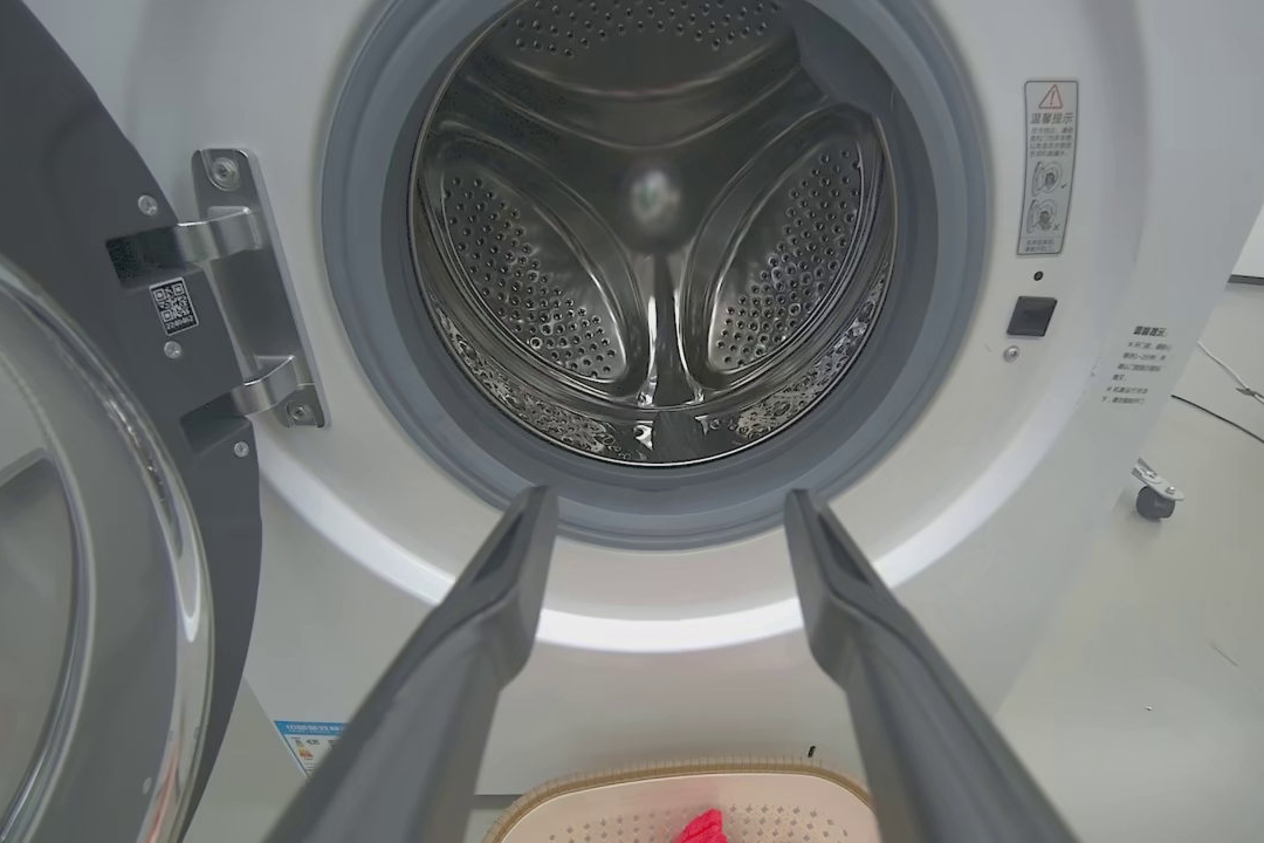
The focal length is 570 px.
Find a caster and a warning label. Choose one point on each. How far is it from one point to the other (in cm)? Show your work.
Caster: at (1155, 507), depth ~ 92.8 cm
Warning label: at (1051, 101), depth ~ 22.4 cm
Difference across the image ~ 67.2 cm
Depth difference = 92.8 - 22.4 = 70.4 cm
Straight-line distance = sqrt(difference across the image**2 + depth difference**2) = sqrt(67.2**2 + 70.4**2) = 97.3 cm
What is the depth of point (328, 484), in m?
0.31
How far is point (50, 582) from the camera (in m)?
0.18
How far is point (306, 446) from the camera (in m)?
0.29
